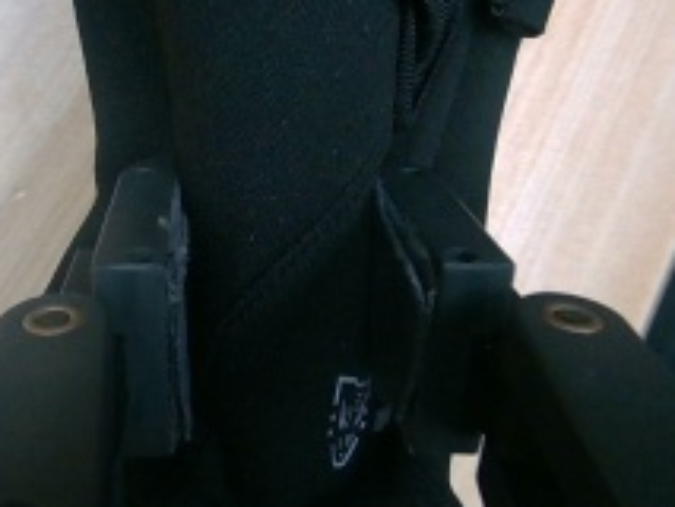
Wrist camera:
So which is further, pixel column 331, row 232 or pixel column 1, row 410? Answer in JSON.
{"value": "pixel column 331, row 232"}
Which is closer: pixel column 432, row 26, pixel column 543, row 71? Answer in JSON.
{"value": "pixel column 432, row 26"}
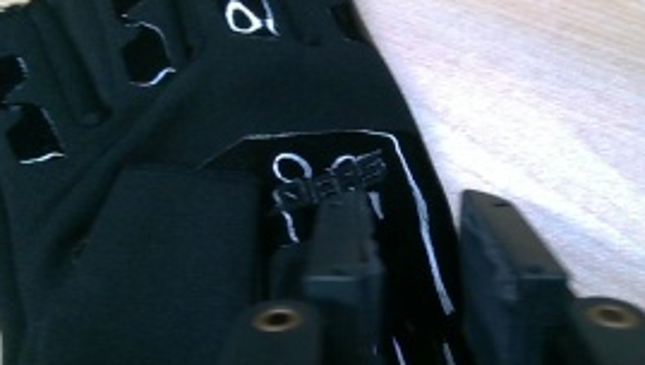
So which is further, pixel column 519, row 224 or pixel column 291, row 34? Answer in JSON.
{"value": "pixel column 291, row 34"}
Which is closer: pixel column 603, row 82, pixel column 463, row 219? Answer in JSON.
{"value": "pixel column 463, row 219"}
